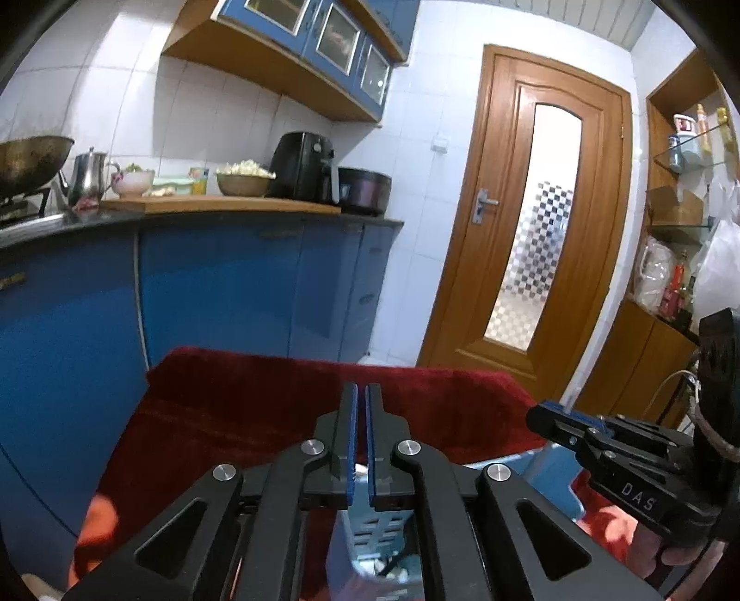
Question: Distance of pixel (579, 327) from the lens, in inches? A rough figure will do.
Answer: That's 45 in.

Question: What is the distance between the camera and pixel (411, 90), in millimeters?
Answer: About 1158 mm from the camera.

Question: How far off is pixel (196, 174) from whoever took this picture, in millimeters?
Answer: Estimated at 770 mm.

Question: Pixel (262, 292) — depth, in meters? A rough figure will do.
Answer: The camera is 0.68 m from pixel (262, 292).

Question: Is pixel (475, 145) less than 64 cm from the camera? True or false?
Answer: False.

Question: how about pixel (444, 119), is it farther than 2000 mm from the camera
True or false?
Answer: False.

